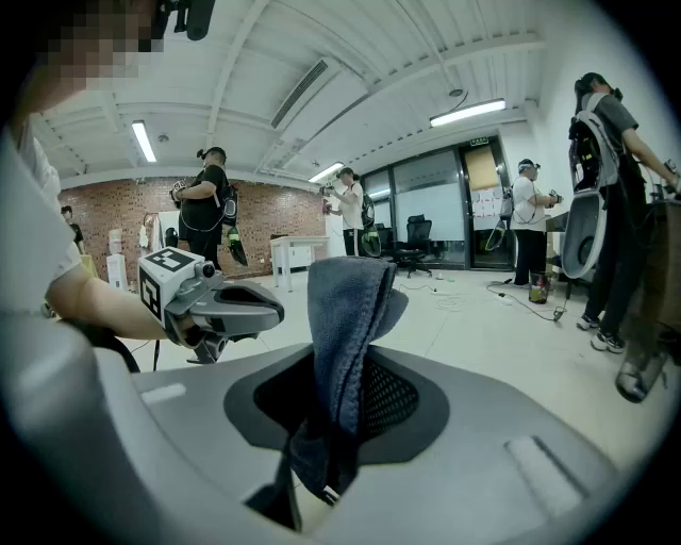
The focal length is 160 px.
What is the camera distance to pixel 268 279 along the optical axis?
3.325m

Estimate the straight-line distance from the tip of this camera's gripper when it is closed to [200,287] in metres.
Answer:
0.187

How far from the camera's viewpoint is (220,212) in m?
1.159

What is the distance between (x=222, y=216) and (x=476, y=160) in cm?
429.4

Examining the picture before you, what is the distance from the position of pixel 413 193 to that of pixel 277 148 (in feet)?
10.229

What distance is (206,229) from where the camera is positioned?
1102mm

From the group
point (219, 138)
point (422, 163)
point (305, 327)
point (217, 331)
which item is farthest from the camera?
point (422, 163)

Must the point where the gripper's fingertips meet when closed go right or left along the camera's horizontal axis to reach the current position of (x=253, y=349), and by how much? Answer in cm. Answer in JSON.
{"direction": "left", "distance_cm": 49.8}

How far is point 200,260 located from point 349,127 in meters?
3.505

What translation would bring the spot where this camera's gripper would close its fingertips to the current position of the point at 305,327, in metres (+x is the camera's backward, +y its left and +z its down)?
(-0.989, 0.245, 0.384)

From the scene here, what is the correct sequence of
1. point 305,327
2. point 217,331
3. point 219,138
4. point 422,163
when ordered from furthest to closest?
1. point 422,163
2. point 219,138
3. point 305,327
4. point 217,331

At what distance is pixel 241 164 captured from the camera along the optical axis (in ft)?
9.928

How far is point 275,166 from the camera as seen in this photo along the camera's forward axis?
3487 millimetres

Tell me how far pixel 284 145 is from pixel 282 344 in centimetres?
362.3

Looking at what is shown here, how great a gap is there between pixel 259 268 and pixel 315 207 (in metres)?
2.521

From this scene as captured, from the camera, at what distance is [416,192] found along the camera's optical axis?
3.378 m

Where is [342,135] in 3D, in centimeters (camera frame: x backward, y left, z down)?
(-271.4, -2.2, -263.7)

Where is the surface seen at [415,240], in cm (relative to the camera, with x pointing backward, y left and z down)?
(-275.8, -136.0, -48.3)

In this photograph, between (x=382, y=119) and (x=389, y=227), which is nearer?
(x=382, y=119)

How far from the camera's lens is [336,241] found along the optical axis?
486.2 centimetres

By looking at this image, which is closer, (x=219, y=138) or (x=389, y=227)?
(x=219, y=138)

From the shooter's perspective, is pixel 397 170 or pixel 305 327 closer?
pixel 305 327

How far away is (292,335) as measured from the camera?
3.188ft

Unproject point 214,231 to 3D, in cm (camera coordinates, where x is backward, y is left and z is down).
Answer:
(-115.7, 108.8, -30.1)

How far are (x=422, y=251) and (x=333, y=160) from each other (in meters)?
3.077

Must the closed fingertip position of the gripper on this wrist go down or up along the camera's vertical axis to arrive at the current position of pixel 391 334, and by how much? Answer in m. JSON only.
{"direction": "down", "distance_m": 0.367}

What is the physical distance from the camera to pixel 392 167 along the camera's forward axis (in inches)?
145.29
